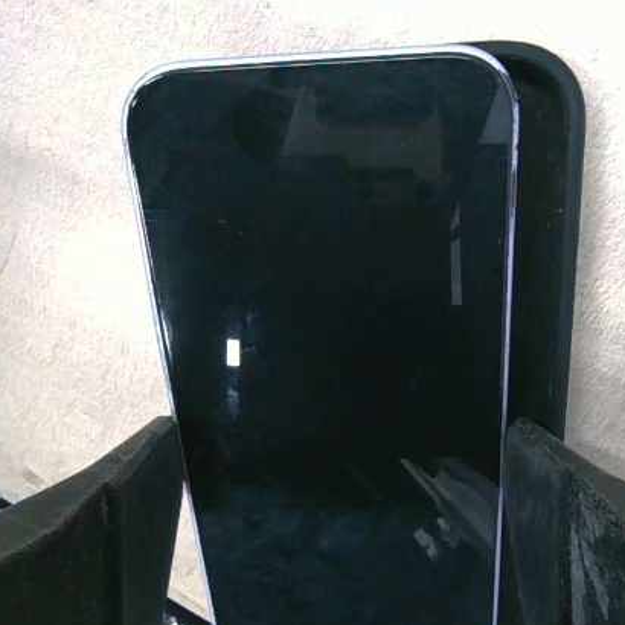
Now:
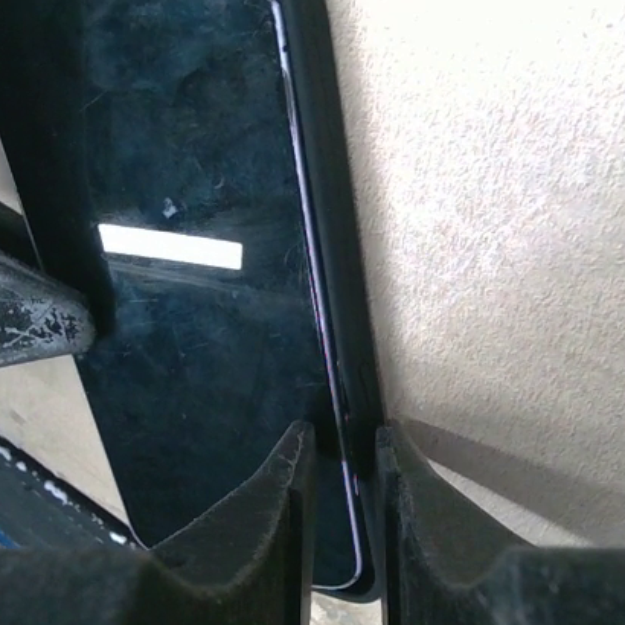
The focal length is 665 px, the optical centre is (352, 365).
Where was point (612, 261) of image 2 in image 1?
out of view
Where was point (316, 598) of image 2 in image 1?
out of view
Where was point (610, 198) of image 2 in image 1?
out of view
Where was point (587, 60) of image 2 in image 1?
out of view
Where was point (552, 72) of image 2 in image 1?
out of view
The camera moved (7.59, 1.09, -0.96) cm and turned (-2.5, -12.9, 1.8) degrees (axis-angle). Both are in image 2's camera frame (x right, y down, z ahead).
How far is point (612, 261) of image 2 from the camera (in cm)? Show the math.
Match in image 1: out of view, so can't triangulate
Depth by eye ≈ 11.1 cm
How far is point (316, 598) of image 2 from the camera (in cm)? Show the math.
Match in image 1: out of view, so can't triangulate
Depth by eye ≈ 20.0 cm
